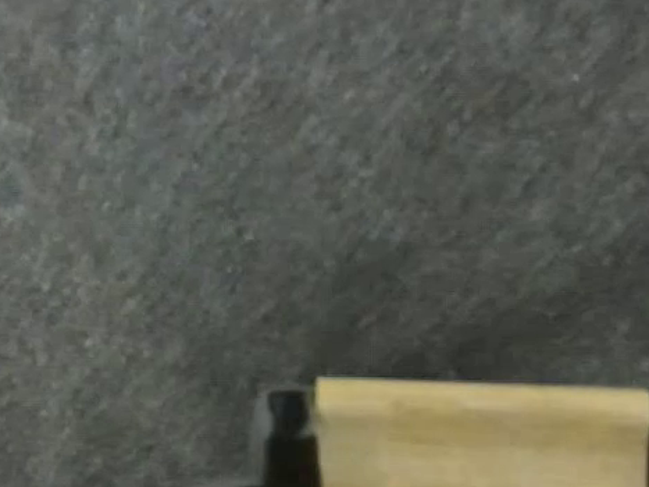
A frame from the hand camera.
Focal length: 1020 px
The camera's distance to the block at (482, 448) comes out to 16.0 cm.
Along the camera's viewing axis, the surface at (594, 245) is 19.9 cm out.
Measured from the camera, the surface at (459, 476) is 15.9 cm away.
